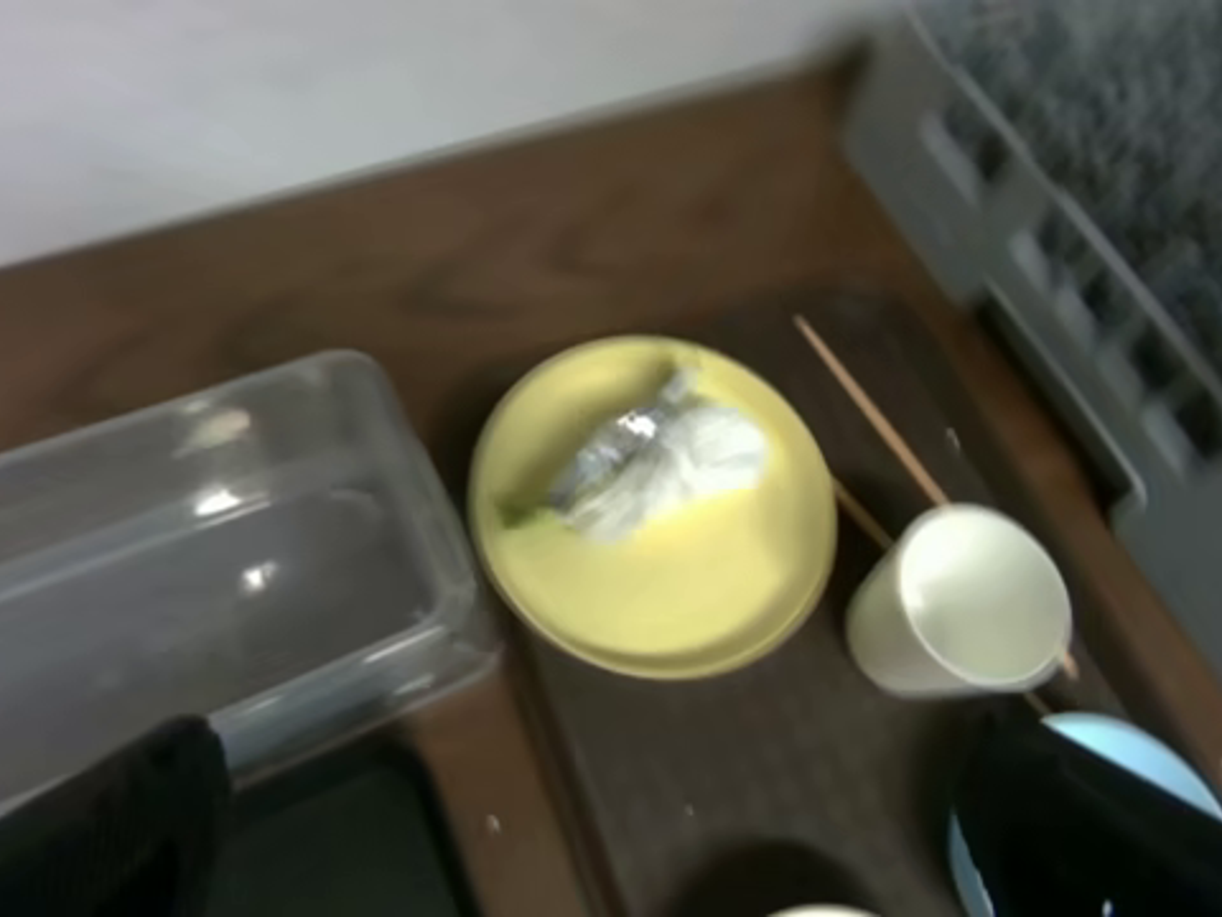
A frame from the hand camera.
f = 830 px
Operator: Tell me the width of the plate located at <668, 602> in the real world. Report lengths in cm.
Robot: Approximately 18.7 centimeters.
